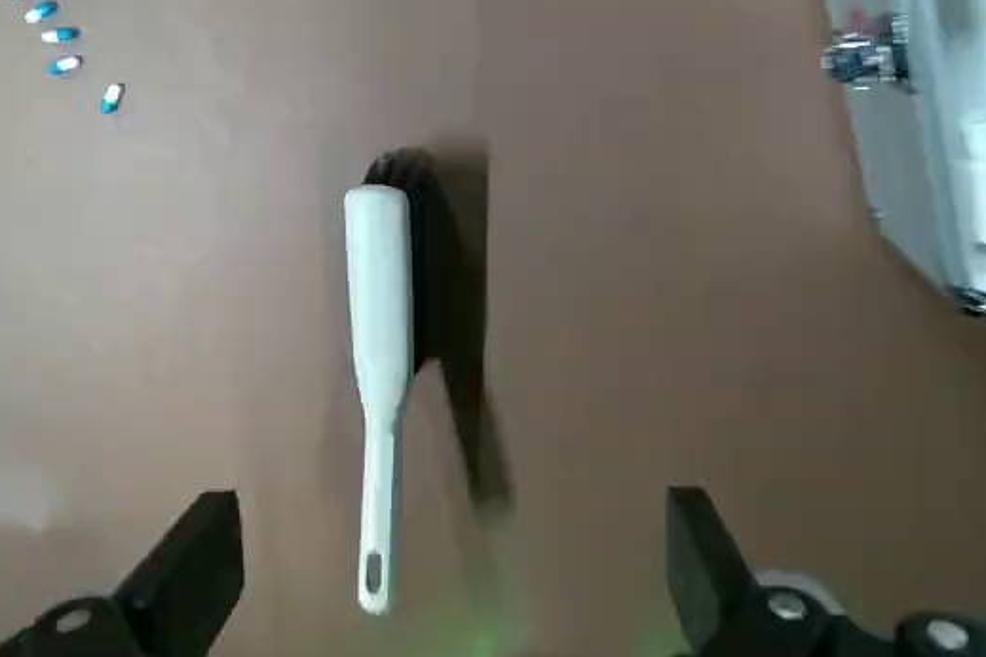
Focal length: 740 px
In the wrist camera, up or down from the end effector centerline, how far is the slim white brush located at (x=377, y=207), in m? 0.04 up
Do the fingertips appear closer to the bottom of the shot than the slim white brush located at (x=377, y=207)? yes
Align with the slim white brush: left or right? left
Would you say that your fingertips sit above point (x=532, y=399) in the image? no
